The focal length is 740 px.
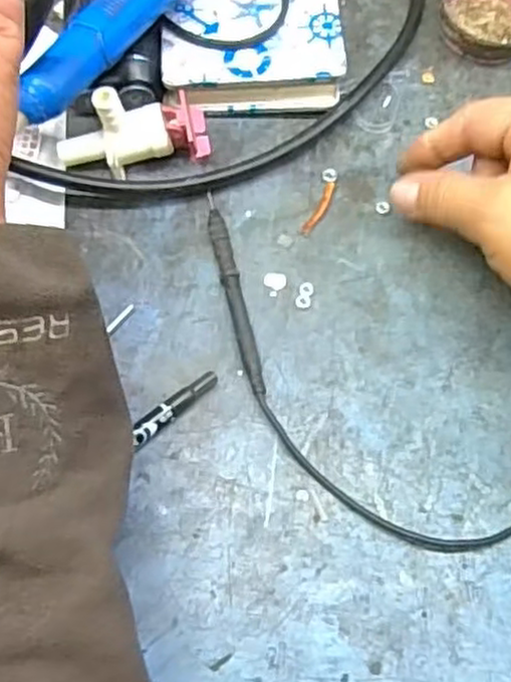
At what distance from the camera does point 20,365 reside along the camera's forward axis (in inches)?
8.79

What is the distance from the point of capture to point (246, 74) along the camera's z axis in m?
0.384

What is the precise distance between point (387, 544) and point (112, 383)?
0.145 metres

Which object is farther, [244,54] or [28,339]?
[244,54]

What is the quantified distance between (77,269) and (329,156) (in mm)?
208

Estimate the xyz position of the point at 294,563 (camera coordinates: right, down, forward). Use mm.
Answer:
(16, 94, 314)

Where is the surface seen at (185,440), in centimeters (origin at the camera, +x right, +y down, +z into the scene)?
(-3.2, 4.4, 33.3)

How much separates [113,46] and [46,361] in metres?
0.197

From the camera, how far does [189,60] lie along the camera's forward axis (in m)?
0.386

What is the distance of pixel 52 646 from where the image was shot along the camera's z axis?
0.732 ft

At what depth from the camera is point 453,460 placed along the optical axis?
0.336m

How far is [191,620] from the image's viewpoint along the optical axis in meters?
0.303

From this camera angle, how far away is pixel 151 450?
32.9 cm

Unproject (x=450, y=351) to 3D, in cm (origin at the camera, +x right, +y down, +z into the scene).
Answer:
(9.3, 0.5, 35.8)

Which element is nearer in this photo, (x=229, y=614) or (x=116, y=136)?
(x=229, y=614)

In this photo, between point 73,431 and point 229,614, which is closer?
point 73,431

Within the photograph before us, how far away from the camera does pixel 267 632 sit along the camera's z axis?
0.994 ft

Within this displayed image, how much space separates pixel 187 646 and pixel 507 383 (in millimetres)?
186

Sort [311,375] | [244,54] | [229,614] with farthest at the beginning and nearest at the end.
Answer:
[244,54], [311,375], [229,614]

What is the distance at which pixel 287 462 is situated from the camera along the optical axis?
33.1 centimetres

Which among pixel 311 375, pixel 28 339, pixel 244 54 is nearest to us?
pixel 28 339

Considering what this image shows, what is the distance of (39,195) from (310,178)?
0.143 meters

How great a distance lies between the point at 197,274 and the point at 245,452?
93mm
